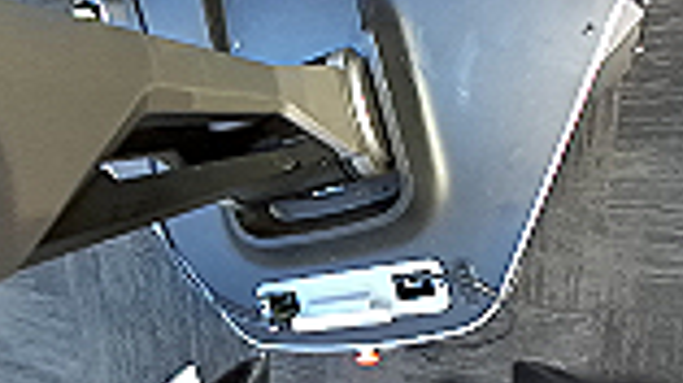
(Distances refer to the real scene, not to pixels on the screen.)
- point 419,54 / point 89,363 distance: 1.160 m
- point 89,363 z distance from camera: 1.005 m
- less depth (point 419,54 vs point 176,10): point 419,54
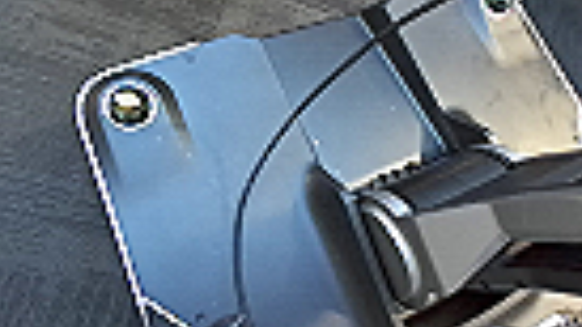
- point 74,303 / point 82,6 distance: 0.496 m
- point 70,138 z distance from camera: 0.617 m
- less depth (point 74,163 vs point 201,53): point 201,53
